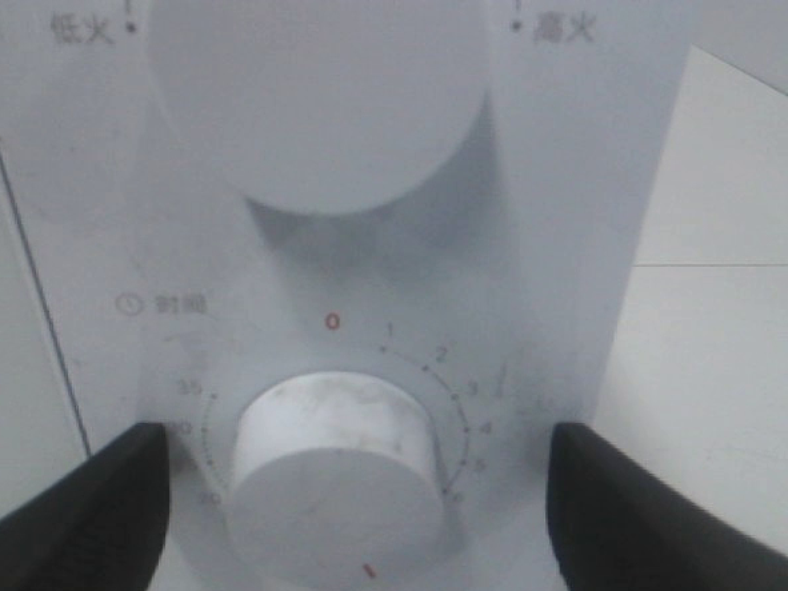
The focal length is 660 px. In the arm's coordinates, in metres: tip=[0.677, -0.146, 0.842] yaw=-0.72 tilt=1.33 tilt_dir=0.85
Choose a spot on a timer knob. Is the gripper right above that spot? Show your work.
Timer knob: at (336, 460)
Spot straight below the gripper: (362, 467)
Gap right in the picture: about -0.004 m
Gap up in the picture: about -0.010 m
Picture right, in the arm's axes = (cos(yaw), sin(yaw)) = (cos(-0.72), sin(-0.72)) = (0.752, -0.659)
Picture up, in the arm's axes = (-sin(yaw), cos(yaw)) = (0.659, 0.752)
Move = gap right * picture right + gap up * picture up = -0.004 * (0.752, -0.659) + (-0.010) * (0.659, 0.752) = (-0.010, -0.005) m
New position = tip + move = (0.677, -0.146) + (-0.010, -0.005) = (0.667, -0.151) m
Distance to move = sqrt((-0.010)^2 + (-0.005)^2) = 0.011 m
Lined up (within 0.02 m)? 0.011 < 0.02, so yes
